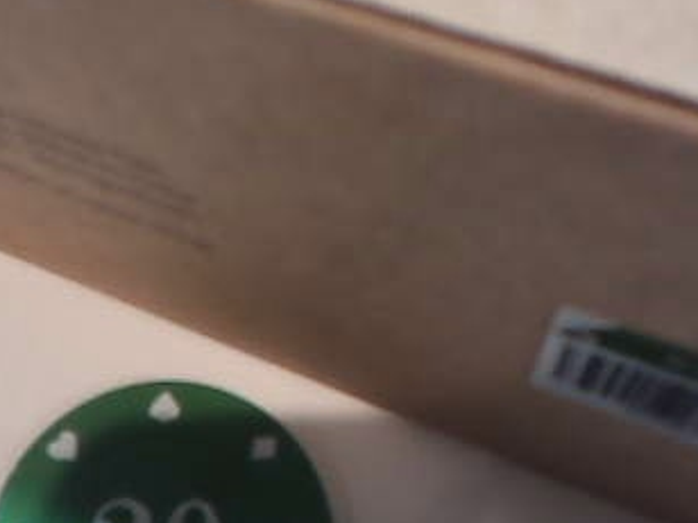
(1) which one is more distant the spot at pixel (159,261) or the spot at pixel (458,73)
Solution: the spot at pixel (159,261)
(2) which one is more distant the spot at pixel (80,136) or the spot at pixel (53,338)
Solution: the spot at pixel (53,338)
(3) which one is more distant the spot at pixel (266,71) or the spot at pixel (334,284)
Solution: the spot at pixel (334,284)
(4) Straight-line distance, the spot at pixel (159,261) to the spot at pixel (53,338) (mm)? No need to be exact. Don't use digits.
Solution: twenty-four millimetres
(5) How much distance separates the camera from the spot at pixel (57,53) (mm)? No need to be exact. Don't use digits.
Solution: seventy-four millimetres
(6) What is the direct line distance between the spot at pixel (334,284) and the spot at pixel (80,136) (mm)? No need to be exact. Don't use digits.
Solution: twenty-five millimetres
